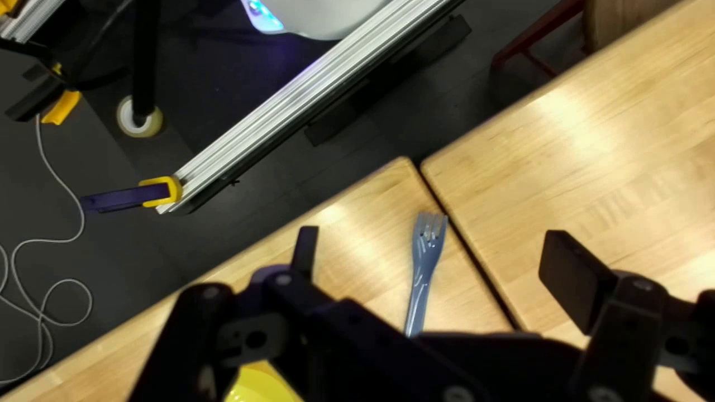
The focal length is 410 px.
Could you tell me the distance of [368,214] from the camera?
14.41 inches

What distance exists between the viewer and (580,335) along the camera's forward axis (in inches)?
13.61

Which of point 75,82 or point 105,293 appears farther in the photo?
point 105,293

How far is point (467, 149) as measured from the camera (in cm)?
34.8

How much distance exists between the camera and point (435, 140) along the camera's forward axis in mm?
1369

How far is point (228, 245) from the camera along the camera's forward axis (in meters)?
1.560

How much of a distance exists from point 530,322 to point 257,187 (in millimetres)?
1275

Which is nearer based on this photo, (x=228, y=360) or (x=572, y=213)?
(x=228, y=360)

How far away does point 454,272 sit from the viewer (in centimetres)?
35.9

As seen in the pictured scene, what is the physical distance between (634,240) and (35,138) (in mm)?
2035

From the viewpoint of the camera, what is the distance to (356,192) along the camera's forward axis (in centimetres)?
36.6

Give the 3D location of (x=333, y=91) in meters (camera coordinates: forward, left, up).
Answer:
(0.413, 0.025, 0.112)

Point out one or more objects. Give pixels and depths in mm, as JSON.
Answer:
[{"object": "blue-grey fork", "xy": [427, 262], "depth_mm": 352}]

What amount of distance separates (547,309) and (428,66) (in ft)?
3.728

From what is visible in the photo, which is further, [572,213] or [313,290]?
[572,213]

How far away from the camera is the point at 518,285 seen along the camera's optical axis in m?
0.351

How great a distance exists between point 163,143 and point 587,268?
1.488 feet

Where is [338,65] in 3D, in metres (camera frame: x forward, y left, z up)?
(0.393, 0.019, 0.131)
